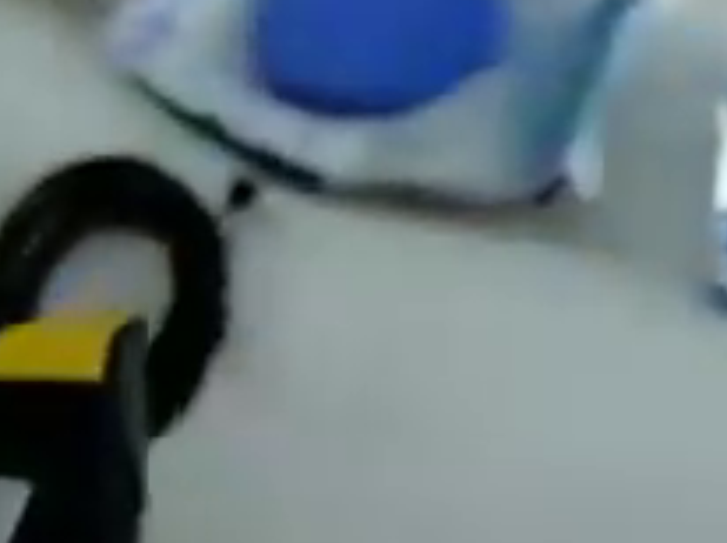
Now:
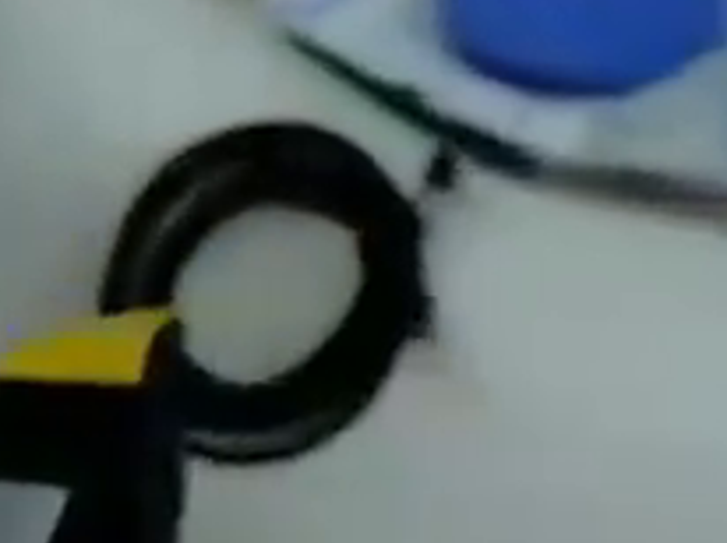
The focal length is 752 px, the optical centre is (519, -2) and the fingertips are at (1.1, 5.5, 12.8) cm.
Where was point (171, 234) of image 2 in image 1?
[30, 260]
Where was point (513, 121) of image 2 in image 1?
[299, 144]
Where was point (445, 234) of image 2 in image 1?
[245, 250]
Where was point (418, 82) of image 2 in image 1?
[220, 112]
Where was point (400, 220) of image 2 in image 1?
[208, 239]
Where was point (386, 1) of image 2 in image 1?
[202, 38]
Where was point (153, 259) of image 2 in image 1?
[17, 283]
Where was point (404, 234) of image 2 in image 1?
[210, 252]
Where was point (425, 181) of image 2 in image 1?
[228, 202]
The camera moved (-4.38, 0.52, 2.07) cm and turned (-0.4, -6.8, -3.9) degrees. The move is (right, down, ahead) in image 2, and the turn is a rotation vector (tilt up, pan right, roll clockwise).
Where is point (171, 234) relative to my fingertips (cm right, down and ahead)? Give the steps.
In image 1: (30, 260)
Lens distortion: too large to triangulate
Estimated depth ~ 21.3 cm
Right of the camera ~ -11.1 cm
Down from the camera ~ 7.6 cm
Offset = (right, down, depth) - fingertips = (-11.1, 7.6, 21.3) - (1.1, 5.5, 12.8) = (-12.2, 2.1, 8.5) cm
Between the fingers? no
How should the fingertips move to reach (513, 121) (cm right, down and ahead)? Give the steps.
In image 1: (299, 144)
Lens distortion: too large to triangulate
Estimated depth ~ 22.4 cm
Right of the camera = (x - centre x) * depth / focal length = (513 - 519) * 22.4 / 752 = -0.2 cm
Down from the camera = (y - centre y) * depth / focal length = (121 - (-2)) * 22.4 / 752 = 3.7 cm
Offset = (right, down, depth) - fingertips = (-0.2, 3.7, 22.4) - (1.1, 5.5, 12.8) = (-1.3, -1.8, 9.6) cm
Between the fingers? no
